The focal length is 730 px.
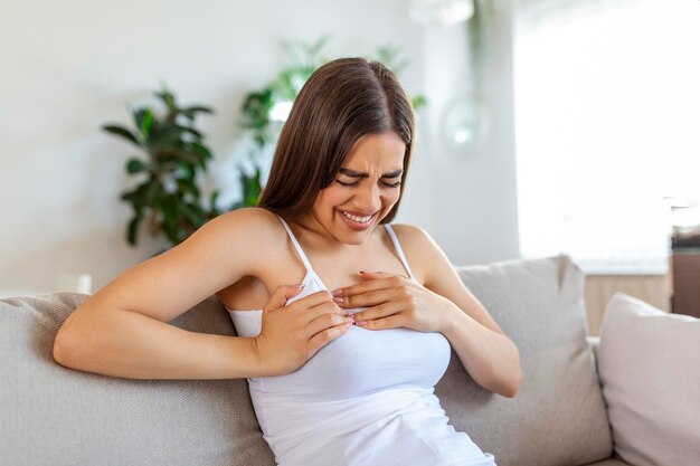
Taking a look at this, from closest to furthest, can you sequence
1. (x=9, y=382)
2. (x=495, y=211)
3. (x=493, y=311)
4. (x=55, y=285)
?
(x=9, y=382) → (x=493, y=311) → (x=55, y=285) → (x=495, y=211)

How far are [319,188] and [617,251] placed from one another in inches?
124

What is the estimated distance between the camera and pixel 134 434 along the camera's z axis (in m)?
1.18

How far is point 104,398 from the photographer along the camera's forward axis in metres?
1.17

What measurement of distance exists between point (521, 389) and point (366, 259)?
0.50 metres

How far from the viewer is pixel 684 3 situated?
372cm

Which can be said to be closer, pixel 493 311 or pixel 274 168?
pixel 274 168

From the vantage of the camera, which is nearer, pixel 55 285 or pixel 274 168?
pixel 274 168

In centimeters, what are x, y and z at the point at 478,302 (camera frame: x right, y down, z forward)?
(28, 15, 161)

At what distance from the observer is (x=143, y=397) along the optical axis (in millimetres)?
1208

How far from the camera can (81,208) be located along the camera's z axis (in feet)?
12.6

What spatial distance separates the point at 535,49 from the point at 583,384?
330 centimetres

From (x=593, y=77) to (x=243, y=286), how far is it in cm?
341

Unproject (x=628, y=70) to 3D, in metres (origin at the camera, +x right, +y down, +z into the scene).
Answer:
(1.54, -0.89, 4.00)

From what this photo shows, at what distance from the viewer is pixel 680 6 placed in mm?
3744

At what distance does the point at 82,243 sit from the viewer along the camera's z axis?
152 inches

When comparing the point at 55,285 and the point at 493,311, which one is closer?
the point at 493,311

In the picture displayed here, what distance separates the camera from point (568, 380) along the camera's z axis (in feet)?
5.64

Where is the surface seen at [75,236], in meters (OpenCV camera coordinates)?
(-1.45, 0.02, 3.84)

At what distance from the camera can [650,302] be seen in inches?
154

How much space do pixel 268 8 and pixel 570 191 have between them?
7.17 feet

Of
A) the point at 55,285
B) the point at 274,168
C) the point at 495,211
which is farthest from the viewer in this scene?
the point at 495,211

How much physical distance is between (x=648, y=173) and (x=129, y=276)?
11.1ft
